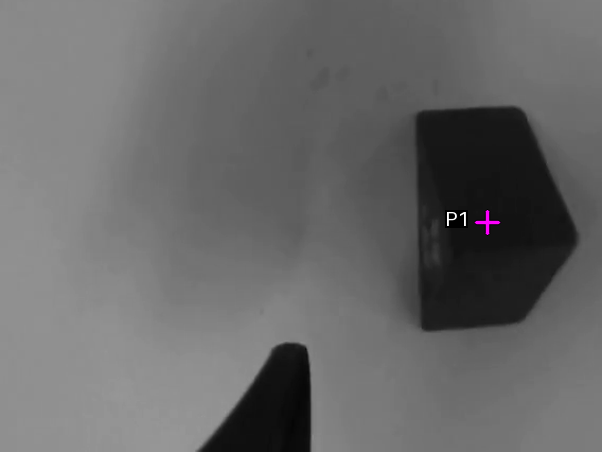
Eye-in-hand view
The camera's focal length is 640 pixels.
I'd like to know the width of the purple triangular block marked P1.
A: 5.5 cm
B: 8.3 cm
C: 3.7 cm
C
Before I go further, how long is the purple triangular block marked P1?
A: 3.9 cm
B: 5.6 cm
B
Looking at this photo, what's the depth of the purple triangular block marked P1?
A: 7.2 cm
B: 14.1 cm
B
